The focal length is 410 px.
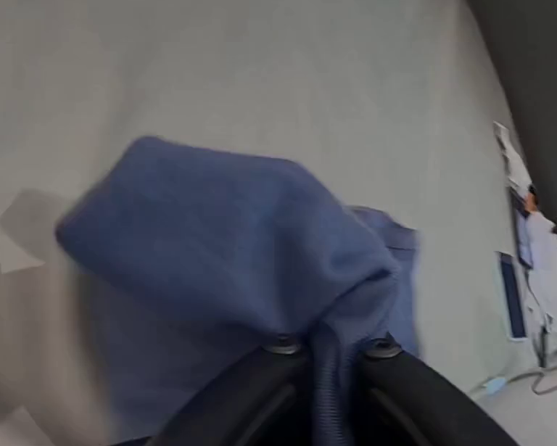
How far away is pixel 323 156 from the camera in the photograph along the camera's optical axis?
0.408 m

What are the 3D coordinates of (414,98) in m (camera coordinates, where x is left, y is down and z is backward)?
(-0.205, -0.187, -0.581)

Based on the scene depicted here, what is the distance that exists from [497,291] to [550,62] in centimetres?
65.6

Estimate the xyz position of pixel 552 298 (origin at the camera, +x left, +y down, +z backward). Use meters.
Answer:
(-0.536, 0.177, -0.706)

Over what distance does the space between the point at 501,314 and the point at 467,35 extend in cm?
72.2

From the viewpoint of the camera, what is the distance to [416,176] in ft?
1.696

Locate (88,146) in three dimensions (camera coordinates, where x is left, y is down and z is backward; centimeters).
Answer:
(12.7, -4.5, -25.5)

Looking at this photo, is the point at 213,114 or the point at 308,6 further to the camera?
the point at 308,6

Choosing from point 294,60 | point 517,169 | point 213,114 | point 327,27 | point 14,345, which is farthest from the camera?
point 517,169

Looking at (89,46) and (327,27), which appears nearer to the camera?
(89,46)

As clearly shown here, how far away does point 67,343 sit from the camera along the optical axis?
21.4 centimetres

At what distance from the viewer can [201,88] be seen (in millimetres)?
327

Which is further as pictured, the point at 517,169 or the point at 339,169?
the point at 517,169

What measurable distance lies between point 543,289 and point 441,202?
0.377 m

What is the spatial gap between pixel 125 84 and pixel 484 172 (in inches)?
24.98

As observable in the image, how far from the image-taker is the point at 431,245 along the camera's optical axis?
49.6cm

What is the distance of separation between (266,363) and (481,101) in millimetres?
899

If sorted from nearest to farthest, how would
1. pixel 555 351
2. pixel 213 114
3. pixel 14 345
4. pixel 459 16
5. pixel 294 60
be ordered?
pixel 14 345 → pixel 213 114 → pixel 294 60 → pixel 555 351 → pixel 459 16

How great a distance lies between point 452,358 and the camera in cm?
45.8

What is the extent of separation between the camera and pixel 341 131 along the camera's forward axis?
1.435 ft

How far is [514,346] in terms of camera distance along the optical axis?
0.580 meters

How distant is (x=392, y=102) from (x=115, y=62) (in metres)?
0.378

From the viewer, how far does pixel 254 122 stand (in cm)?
35.6
